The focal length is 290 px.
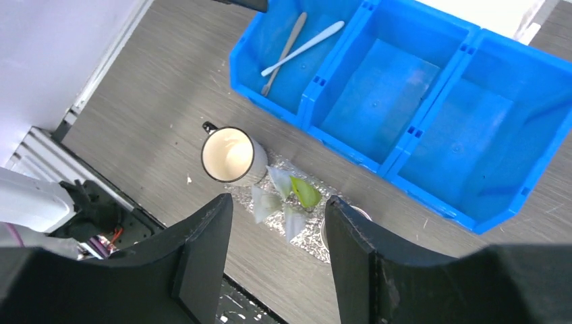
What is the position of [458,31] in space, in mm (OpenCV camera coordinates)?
(247, -188, 405)

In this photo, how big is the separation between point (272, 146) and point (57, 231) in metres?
0.37

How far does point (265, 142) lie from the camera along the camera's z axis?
1.804 feet

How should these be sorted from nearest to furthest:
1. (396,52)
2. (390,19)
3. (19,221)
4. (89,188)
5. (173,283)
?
(173,283) < (19,221) < (390,19) < (396,52) < (89,188)

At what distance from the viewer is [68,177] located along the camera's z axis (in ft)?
2.07

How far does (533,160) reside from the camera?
1.198 ft

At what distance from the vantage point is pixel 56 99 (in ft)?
2.24

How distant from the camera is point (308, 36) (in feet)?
1.83

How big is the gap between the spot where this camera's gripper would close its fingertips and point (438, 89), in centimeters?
34.3

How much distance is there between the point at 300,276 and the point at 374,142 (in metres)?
0.26

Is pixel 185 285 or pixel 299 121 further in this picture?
pixel 299 121

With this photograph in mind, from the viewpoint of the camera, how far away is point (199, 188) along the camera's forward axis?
56.4 cm

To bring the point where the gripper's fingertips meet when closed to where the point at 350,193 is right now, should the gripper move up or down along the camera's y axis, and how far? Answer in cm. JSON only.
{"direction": "down", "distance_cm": 3.0}

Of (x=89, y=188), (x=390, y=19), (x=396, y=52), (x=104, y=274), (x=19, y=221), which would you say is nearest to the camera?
(x=104, y=274)

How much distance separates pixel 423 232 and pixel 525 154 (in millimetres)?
178

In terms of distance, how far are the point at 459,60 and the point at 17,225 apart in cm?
66.6

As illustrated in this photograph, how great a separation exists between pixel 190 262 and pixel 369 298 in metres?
0.05

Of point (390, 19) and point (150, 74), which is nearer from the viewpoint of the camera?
point (390, 19)

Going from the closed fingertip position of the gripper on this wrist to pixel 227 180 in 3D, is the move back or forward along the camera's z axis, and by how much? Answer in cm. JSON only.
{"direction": "forward", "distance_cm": 29.6}

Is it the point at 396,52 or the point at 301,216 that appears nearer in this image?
the point at 301,216

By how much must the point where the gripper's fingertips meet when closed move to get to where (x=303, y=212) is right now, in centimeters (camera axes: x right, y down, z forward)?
(3.2, 4.7, 25.4)

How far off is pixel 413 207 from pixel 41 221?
1.867ft

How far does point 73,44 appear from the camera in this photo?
25.38 inches

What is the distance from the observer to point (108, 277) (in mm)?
44

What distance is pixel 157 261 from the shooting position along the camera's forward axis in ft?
0.21

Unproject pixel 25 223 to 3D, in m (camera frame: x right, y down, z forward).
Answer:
(-0.357, 0.080, 0.402)

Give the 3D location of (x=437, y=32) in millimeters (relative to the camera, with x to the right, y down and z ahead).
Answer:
(230, -199, 430)
